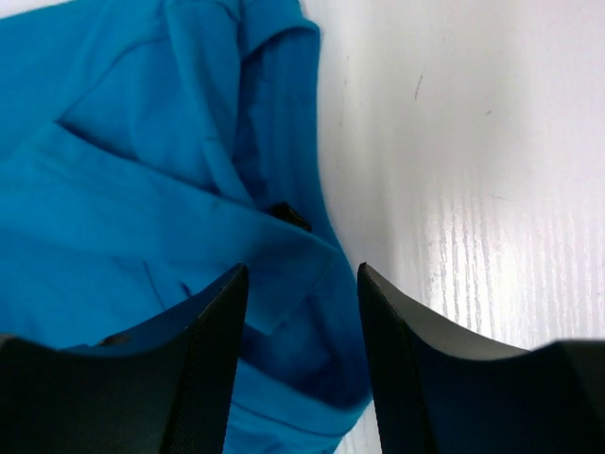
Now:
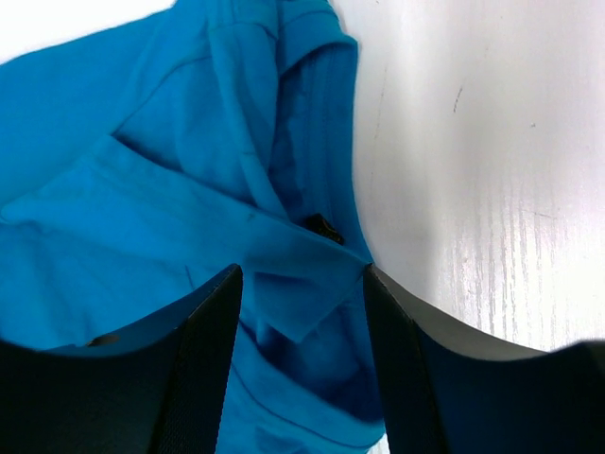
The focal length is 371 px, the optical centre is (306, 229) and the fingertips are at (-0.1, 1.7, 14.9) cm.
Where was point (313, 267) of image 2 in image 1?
[282, 255]
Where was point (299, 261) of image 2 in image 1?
[267, 250]
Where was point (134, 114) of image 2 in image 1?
[82, 100]
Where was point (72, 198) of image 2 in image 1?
[11, 191]
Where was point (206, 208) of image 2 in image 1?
[166, 198]
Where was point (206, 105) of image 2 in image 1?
[163, 90]
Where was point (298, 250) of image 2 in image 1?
[266, 238]
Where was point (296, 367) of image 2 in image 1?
[267, 360]
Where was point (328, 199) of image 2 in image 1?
[294, 187]
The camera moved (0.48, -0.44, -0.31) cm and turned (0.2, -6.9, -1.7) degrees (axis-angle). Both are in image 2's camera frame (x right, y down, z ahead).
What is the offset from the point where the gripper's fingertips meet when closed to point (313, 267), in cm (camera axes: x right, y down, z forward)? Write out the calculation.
Match in image 1: (282, 255)
Lens distortion: small
Corrected for the turn = (282, 255) rotated by (-0.2, 6.9, 1.7) degrees = (326, 256)
Shift in x = 326 - 313 = 13 px
Pixels from centre = 326 - 306 = 20 px
Depth = (focal length * move right - pixels from centre * move ahead) / shift = (371 * 0.48 - 20 * (-0.31)) / 13 = (178.08 - (-6.2)) / 13 = 184.28 / 13 = 14.2 cm
Right of the camera = (x - centre x) * depth / focal length = (313 - 306) * 14.2 / 371 = 0.3 cm
Down from the camera = (y - centre y) * depth / focal length = (267 - 229) * 14.2 / 371 = 1.5 cm
From the fingertips = (right, down, depth) - fingertips = (0.3, 1.5, 14.2) - (-0.1, 1.7, 14.9) = (0.4, -0.2, -0.7) cm
Between the fingers? yes
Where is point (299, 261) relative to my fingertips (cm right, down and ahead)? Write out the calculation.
Match in image 1: (267, 250)
Lens distortion: small
Corrected for the turn = (267, 250) rotated by (-0.2, 6.9, 1.7) degrees = (311, 251)
Shift in x = 311 - 299 = 12 px
Pixels from centre = 311 - 306 = 5 px
Depth = (focal length * move right - pixels from centre * move ahead) / shift = (371 * 0.48 - 5 * (-0.31)) / 12 = (178.08 - (-1.55)) / 12 = 179.63 / 12 = 15.0 cm
Right of the camera = (x - centre x) * depth / focal length = (299 - 306) * 15.0 / 371 = -0.3 cm
Down from the camera = (y - centre y) * depth / focal length = (261 - 229) * 15.0 / 371 = 1.3 cm
From the fingertips = (right, down, depth) - fingertips = (-0.3, 1.3, 15.0) - (-0.1, 1.7, 14.9) = (-0.2, -0.4, 0.1) cm
Between the fingers? yes
